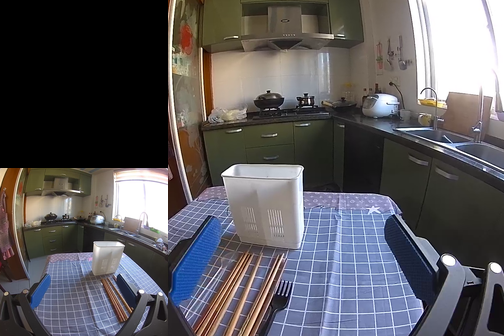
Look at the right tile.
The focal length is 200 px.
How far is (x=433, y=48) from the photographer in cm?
131.0

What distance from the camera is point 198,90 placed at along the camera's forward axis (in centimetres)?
146.6

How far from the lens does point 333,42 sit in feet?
6.458

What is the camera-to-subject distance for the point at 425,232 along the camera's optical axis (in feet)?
2.814

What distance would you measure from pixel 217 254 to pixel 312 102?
193.4cm

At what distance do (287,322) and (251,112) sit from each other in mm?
2204

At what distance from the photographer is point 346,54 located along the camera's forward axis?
2265mm

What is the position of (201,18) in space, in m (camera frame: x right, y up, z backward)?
(-1.251, 1.514, -1.227)

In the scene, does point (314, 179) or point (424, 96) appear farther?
point (314, 179)

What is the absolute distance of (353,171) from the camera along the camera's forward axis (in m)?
1.645

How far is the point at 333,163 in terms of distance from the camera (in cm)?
207.7

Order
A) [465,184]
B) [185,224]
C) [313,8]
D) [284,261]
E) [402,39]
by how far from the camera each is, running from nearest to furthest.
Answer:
[284,261] < [185,224] < [465,184] < [402,39] < [313,8]

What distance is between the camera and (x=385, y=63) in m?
1.790

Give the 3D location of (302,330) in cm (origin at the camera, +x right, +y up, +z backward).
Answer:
(-3.3, -22.1, -20.4)

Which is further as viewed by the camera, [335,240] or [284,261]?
[335,240]

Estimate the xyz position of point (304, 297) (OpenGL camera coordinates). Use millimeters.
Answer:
(-40, -200, -260)

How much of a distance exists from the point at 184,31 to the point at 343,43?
169.1cm

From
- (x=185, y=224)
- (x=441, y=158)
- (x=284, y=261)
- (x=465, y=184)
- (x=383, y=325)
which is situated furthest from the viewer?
(x=441, y=158)

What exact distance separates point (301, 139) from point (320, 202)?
4.662ft

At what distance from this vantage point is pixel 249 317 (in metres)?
0.206

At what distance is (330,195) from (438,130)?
0.984 m

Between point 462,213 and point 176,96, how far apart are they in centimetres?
176.6

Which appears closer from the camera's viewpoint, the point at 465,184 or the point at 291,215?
the point at 291,215
